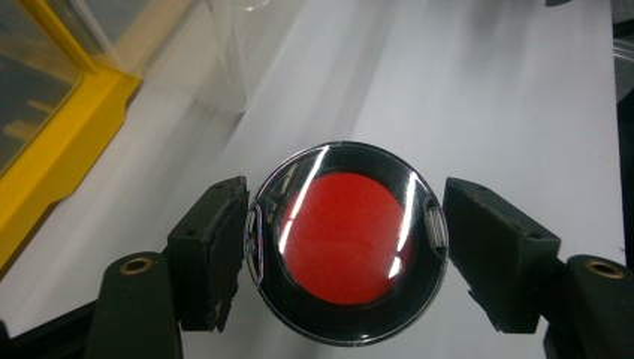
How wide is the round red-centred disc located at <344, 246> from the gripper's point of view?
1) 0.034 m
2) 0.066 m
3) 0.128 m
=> 1)
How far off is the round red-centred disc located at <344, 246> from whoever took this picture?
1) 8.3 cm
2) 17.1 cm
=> 1)
